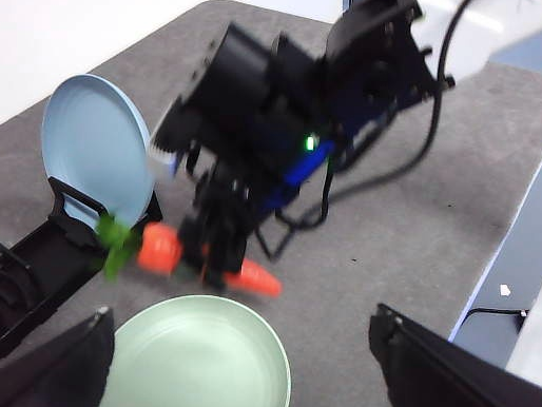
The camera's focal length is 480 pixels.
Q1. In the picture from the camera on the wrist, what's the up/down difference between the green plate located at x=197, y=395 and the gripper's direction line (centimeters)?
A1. 25.1cm down

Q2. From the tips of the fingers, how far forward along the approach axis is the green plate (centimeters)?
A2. 26.9cm

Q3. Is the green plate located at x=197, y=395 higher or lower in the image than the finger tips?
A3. lower

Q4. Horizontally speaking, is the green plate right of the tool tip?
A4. no

